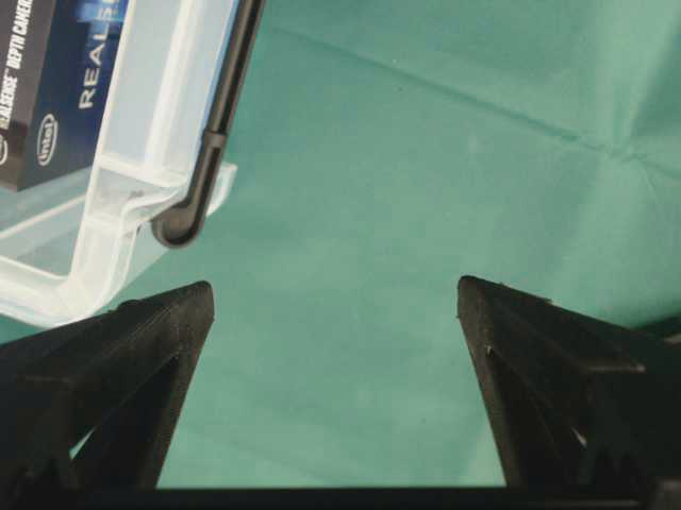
- Estimate depth: point (x=420, y=43). In centimetres, please. Format: JSON
- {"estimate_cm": 34.8}
- How far apart are point (x=372, y=165) and point (x=420, y=43) in real space, point to point? In centimetres, please. Format: JSON
- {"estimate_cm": 6.6}
- Estimate the camera's range to point (x=417, y=264). In centimetres, please. Format: JSON
- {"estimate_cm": 38.1}
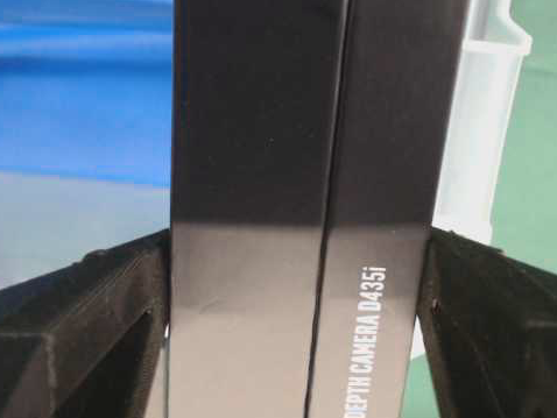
- Estimate depth: point (x=21, y=334). In centimetres, please. Format: JSON
- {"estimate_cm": 9.6}
- How far apart are point (x=288, y=94) and point (x=143, y=338) in real space, point to point? In centimetres, please. Format: JSON
- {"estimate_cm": 5.2}
- Estimate the camera's range to point (x=329, y=231). In centimetres, please. Format: JSON
- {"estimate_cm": 14.5}
